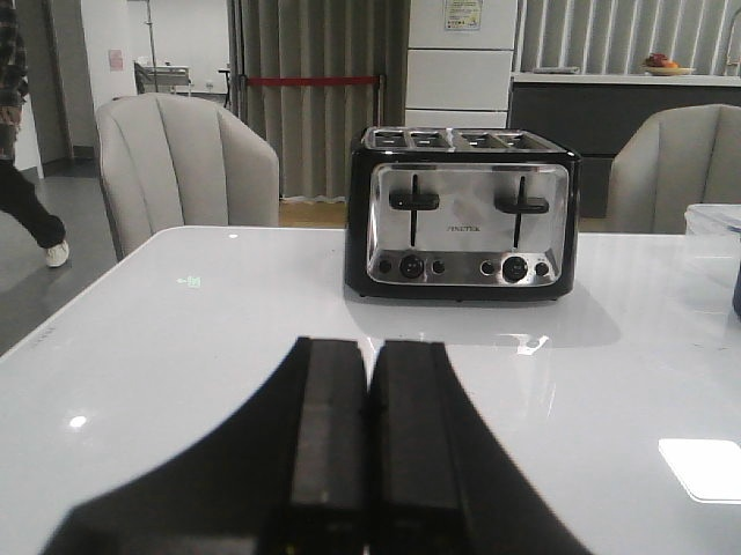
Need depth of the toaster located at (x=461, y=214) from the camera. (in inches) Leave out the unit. 24.5
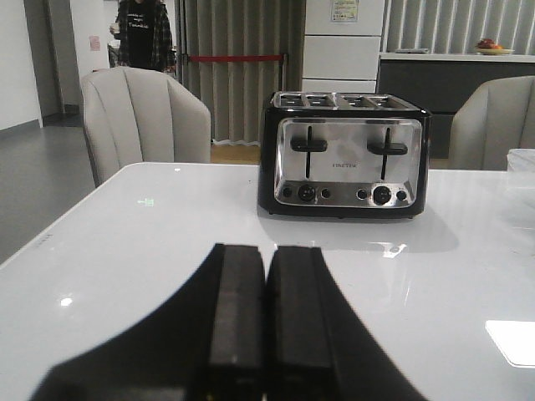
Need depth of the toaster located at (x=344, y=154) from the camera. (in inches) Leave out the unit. 24.4
